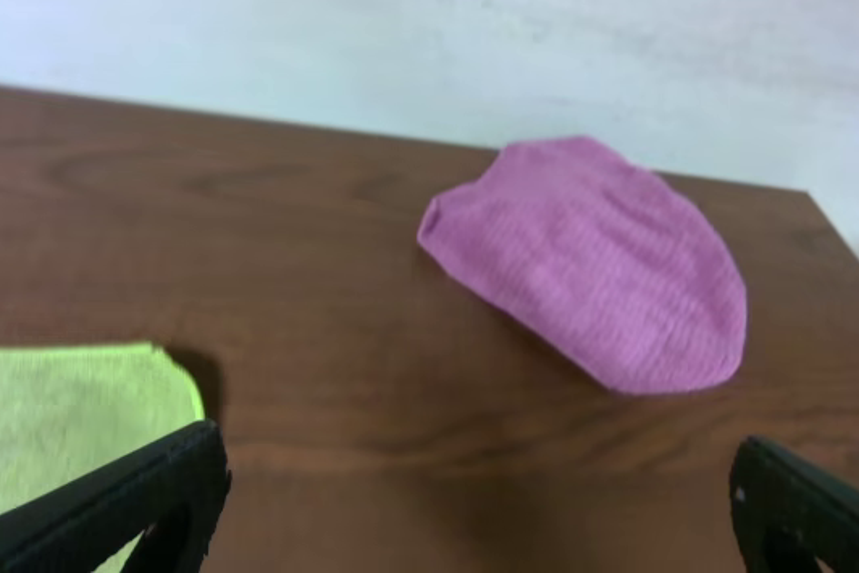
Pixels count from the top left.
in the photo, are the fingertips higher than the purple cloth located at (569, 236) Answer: no
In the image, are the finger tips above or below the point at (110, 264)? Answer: below
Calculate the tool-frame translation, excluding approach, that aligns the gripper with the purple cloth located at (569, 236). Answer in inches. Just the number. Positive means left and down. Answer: (-2.9, 2.9)
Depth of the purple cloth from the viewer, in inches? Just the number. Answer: 16.7
